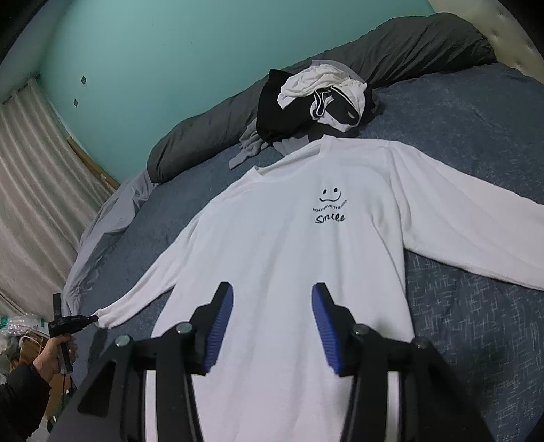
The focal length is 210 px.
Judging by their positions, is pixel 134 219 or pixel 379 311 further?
pixel 134 219

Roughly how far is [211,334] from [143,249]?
715 millimetres

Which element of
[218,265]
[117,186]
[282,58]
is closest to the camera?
[218,265]

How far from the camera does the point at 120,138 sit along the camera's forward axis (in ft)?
4.364

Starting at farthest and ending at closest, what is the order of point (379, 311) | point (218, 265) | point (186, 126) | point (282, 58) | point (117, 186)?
point (117, 186) > point (186, 126) > point (282, 58) > point (218, 265) > point (379, 311)

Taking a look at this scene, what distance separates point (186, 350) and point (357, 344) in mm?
67

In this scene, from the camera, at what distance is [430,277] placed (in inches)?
6.76

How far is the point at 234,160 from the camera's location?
0.707 meters

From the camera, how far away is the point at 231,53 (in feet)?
2.761

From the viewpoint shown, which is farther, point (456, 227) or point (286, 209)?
point (286, 209)

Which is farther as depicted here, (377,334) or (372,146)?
(372,146)

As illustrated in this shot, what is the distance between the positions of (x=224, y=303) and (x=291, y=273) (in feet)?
0.579

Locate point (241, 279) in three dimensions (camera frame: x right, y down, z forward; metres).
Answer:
(-0.045, 0.086, 0.306)

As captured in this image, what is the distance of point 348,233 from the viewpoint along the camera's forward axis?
0.258 meters

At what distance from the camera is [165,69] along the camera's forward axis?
926 mm

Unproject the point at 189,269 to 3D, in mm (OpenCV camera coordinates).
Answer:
(-163, 94, 390)

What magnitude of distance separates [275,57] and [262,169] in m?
0.756

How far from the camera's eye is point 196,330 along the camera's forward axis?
0.256 ft

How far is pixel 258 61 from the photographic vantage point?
86.0 cm

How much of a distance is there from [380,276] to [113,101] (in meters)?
1.864

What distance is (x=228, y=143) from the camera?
2.788 feet

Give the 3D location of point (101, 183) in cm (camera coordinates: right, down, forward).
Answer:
(-167.1, -40.3, 158.7)

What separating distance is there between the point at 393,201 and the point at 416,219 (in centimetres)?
4.1
